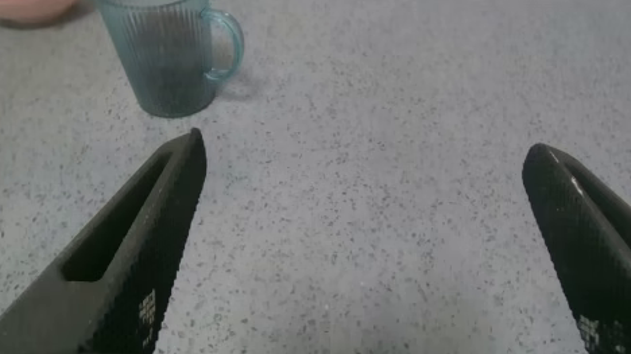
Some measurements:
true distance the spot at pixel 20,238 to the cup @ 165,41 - 17.2cm
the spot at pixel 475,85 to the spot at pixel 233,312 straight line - 32.5cm
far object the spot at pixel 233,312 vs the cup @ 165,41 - the cup @ 165,41
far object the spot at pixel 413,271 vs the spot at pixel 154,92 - the spot at pixel 154,92
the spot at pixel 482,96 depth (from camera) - 42.9cm
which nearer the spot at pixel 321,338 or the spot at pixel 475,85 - the spot at pixel 321,338
